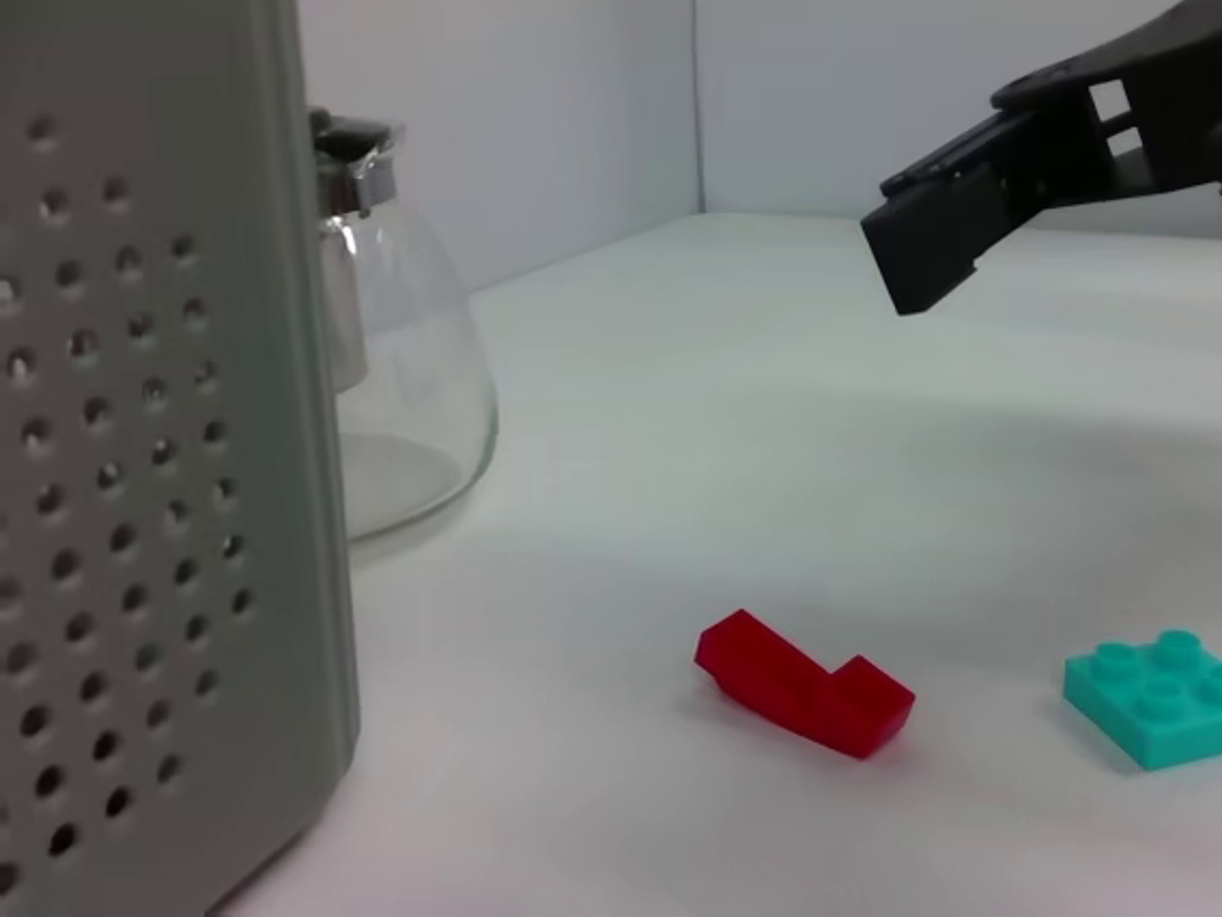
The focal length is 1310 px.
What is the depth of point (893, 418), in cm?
48.2
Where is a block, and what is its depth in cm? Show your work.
Pixel: (805, 681)
Edge pixels: (699, 643), (903, 725)
Apparent span = √((903 - 699)² + (725 - 643)²) = 220 px
Actual span ≈ 5.0 cm
Distance = focal length · actual span / apparent span = 1310 · 5.0 / 220 = 29.8 cm
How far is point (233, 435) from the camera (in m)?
0.218
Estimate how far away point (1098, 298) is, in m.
0.629
